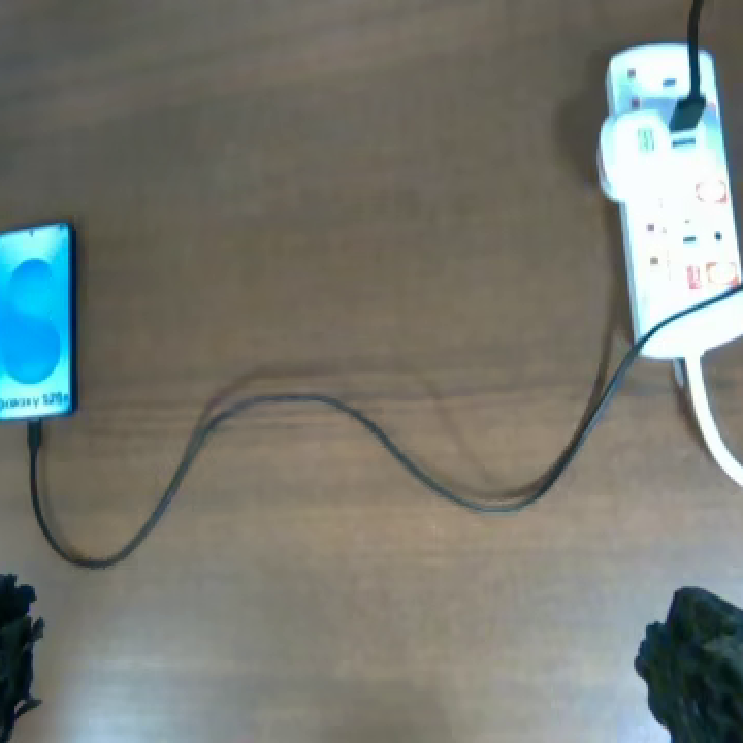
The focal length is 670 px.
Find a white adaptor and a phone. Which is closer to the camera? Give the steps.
White adaptor: at (663, 168), depth ~ 40.6 cm
Phone: at (34, 391), depth ~ 52.9 cm
Comparison: 40.6 < 52.9
Closer: white adaptor
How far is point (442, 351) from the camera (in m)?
0.476
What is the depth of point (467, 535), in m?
0.455
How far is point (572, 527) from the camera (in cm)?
44.2
